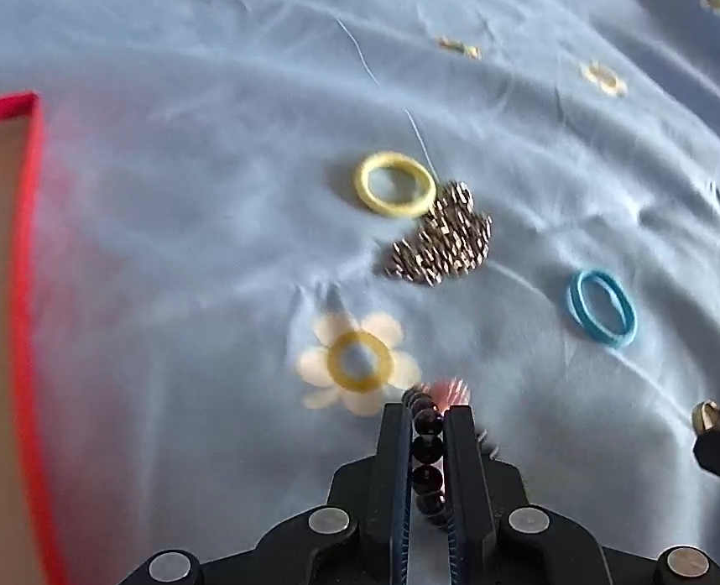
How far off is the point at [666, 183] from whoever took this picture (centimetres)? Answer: 28.9 cm
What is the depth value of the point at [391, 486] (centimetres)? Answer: 8.9 cm
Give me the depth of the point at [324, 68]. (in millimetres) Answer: 281 mm
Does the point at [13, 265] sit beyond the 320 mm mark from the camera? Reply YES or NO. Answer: NO
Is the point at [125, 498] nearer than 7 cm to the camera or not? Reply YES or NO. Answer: NO
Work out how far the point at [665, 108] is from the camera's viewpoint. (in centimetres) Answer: 35.7 cm
